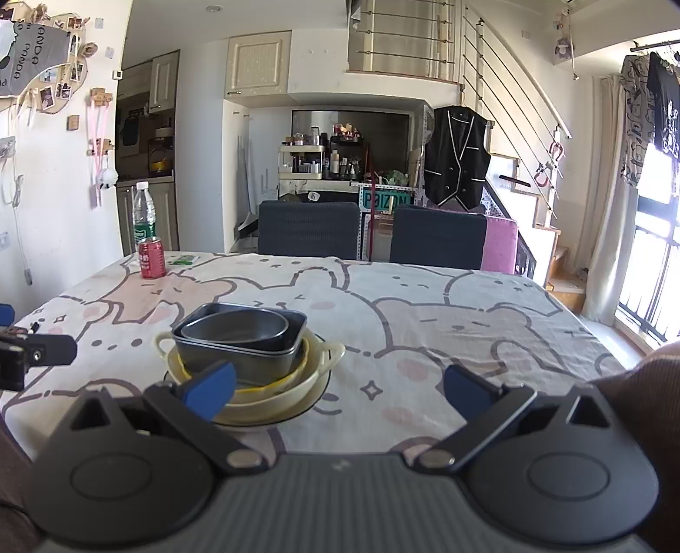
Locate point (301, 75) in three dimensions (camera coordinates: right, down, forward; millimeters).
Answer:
(-266, -1406, 1941)

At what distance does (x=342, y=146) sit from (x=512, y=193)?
1335 mm

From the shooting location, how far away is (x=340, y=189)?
2.31 meters

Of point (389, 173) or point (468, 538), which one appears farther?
point (389, 173)

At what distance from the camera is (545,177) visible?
6.761ft

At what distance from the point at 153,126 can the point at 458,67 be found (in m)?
2.56

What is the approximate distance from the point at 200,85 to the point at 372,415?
2578 millimetres

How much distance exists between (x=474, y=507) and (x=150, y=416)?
0.08m

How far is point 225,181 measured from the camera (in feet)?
7.66

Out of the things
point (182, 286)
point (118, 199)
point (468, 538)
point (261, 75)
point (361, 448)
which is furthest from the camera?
point (118, 199)

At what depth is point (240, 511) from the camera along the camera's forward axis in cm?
4.1

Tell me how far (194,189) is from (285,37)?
1362 millimetres

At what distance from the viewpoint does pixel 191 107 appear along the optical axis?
207.0 centimetres

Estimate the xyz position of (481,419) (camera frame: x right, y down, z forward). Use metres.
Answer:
(0.034, 0.034, 0.066)

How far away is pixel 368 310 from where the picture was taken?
60.3cm

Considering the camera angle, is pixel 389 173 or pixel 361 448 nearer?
pixel 361 448

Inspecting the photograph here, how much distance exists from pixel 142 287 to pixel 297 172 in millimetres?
1896

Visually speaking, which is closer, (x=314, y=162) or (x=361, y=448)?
(x=361, y=448)

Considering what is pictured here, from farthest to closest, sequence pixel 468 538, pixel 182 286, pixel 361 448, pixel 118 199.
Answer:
pixel 118 199 > pixel 182 286 > pixel 361 448 > pixel 468 538

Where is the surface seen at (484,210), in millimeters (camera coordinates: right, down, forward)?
(1056, -490, 2179)

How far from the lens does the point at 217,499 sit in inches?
1.67

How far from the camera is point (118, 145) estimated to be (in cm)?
267.4

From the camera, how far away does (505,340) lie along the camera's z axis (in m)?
0.51
